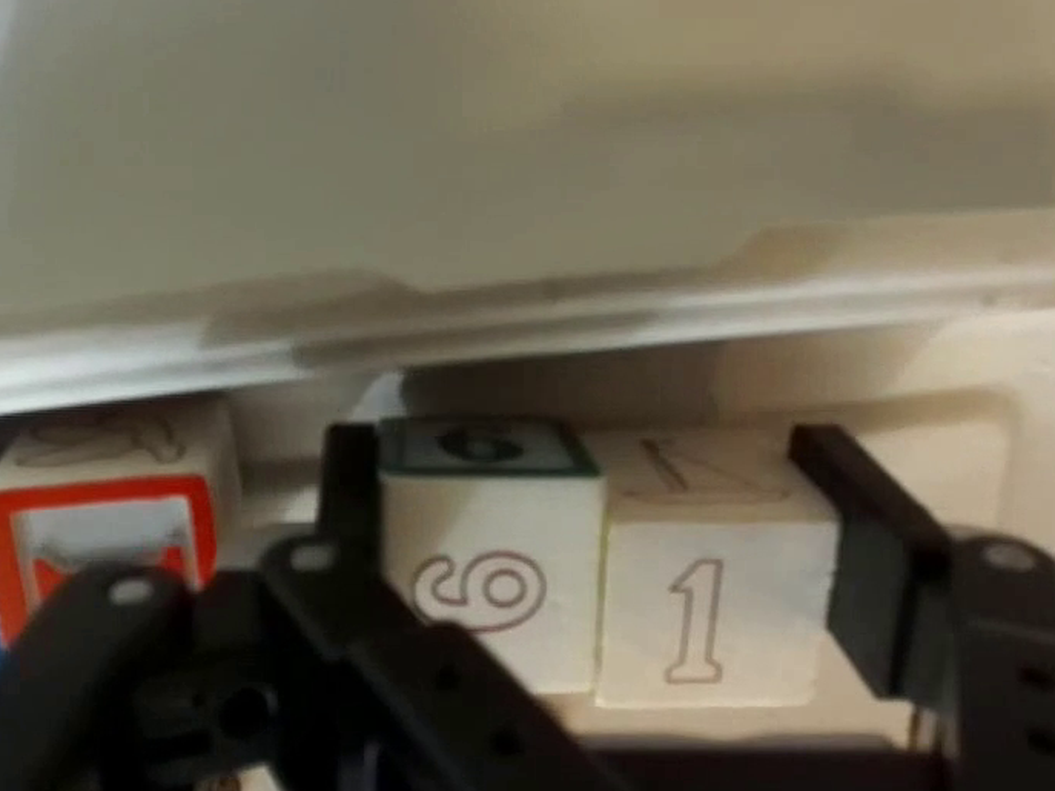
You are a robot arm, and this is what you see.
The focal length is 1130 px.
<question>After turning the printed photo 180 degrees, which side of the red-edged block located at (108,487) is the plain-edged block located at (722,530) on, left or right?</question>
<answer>left</answer>
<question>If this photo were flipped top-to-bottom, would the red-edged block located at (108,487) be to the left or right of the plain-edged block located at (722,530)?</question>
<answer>left</answer>
